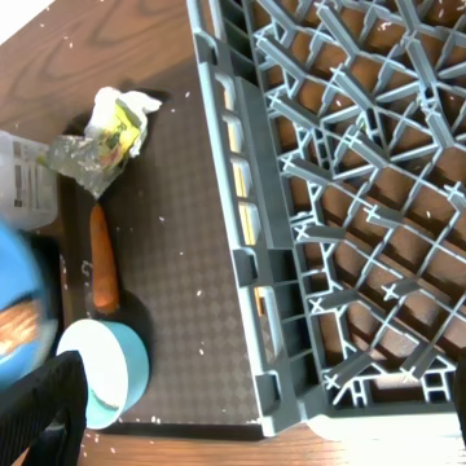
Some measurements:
The left/right displacement of the light blue cup seen at [108, 344] relative to the tool tip is 19.7cm left.
